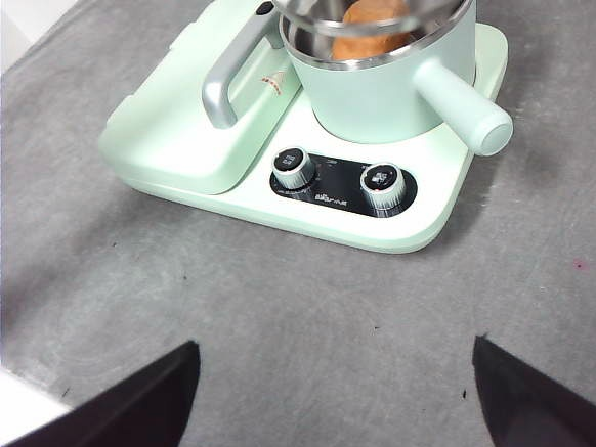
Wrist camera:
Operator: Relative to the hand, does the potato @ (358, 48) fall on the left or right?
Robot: Right, I think.
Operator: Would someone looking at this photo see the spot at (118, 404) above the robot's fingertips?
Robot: No.
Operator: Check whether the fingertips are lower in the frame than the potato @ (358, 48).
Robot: Yes.
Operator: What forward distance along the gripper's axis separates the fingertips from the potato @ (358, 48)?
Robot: It's 10.4 inches.
